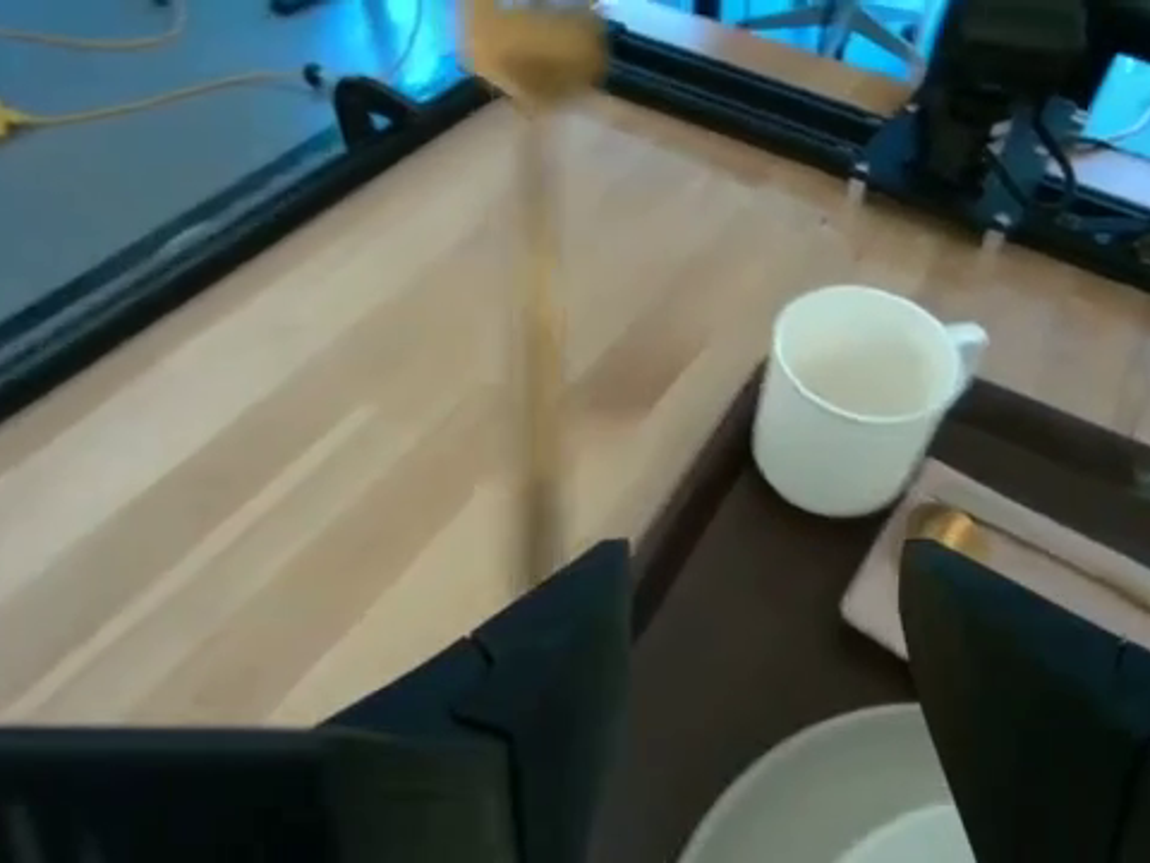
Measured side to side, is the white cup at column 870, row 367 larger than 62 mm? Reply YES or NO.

YES

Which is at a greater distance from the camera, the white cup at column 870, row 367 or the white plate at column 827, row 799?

the white cup

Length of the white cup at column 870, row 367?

113 mm

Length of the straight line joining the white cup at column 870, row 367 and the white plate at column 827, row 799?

200 mm

